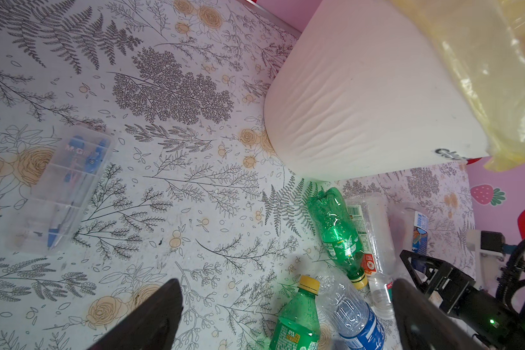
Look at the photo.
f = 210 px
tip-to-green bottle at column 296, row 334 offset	right 1.2 centimeters / down 21.4 centimeters / forward 9.5 centimeters
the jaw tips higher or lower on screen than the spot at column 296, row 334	higher
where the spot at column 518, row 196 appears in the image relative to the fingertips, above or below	above
